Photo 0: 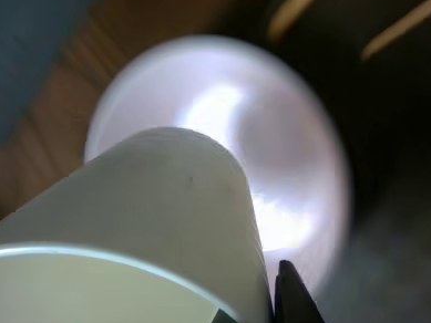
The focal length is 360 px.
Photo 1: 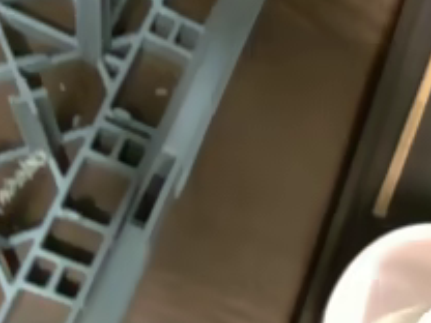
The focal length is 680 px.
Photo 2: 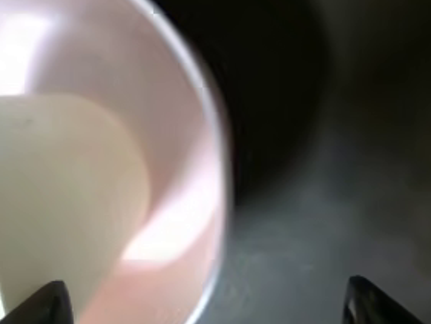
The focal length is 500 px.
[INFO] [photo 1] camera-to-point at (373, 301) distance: 32.3 cm
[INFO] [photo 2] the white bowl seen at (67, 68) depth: 15.8 cm
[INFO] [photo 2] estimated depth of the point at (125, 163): 15.3 cm
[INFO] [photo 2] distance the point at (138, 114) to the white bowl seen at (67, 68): 2.8 cm
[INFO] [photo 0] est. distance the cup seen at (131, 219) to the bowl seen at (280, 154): 10.6 cm
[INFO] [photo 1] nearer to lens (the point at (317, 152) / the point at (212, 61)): the point at (212, 61)
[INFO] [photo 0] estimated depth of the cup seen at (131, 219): 7.0 cm
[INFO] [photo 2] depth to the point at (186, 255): 15.4 cm
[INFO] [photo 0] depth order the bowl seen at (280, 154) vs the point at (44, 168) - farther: the point at (44, 168)
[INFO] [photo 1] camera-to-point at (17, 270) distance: 33.3 cm
